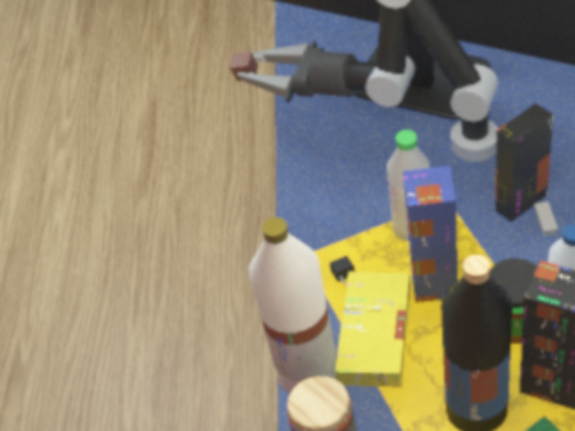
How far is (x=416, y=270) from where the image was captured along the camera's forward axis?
1.484m

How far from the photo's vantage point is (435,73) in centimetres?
187.5

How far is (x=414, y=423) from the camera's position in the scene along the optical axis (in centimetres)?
140.1

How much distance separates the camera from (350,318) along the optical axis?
4.901 feet

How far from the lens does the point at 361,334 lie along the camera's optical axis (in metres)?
1.472

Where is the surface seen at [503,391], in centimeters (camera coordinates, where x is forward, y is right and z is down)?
(131.4, 27.9, 22.8)

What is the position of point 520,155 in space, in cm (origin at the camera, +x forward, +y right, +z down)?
(152.6, 34.8, -9.2)

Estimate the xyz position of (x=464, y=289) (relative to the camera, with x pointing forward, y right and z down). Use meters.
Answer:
(1.193, 0.205, 0.086)

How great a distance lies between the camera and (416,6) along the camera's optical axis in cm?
156.1

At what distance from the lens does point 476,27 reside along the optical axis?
1735mm

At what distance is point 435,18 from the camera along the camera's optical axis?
1.577 m

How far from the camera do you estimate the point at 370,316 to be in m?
1.491
